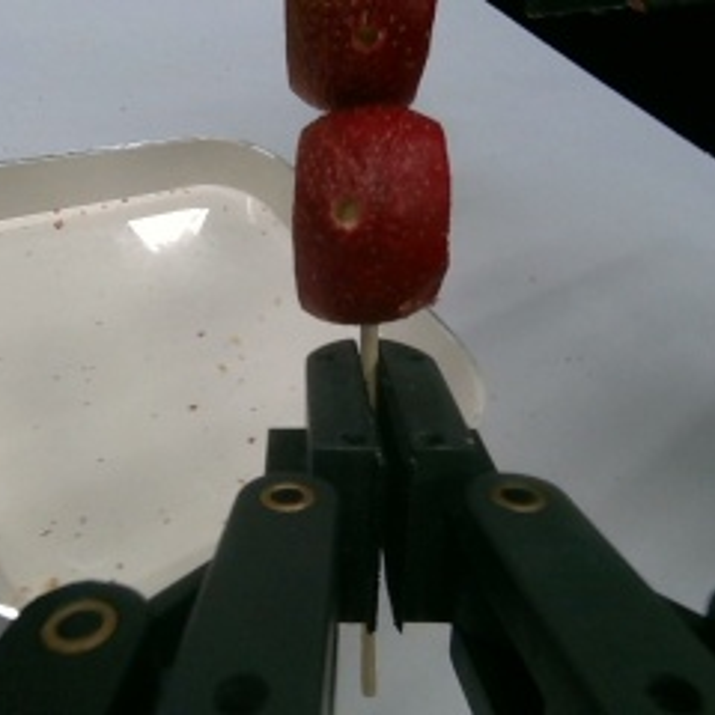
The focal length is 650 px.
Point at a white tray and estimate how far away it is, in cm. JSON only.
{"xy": [93, 335], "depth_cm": 19.0}
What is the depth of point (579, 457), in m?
0.213
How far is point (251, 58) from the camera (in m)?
0.340
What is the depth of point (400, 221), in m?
0.081
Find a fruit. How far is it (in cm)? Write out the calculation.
Position in the image: (373, 174)
Edge pixels: (370, 108), (370, 323)
Size in the image = 323 − 108 = 215 px
Actual size ≈ 2.8 cm
Distance from the camera = focal length × actual size / size in the image = 650 × 2.8 / 215 = 8.5 cm
